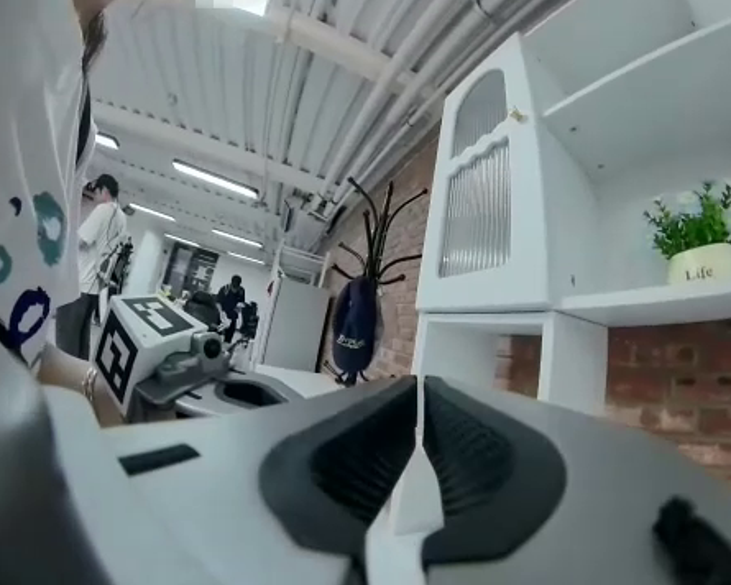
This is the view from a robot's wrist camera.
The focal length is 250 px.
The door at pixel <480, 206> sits 0.39 m from the camera.
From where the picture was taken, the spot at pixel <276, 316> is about 2.35 m away.
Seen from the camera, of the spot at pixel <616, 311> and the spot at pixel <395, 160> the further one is the spot at pixel <395, 160>.
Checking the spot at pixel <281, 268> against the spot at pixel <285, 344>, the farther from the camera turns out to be the spot at pixel <281, 268>.
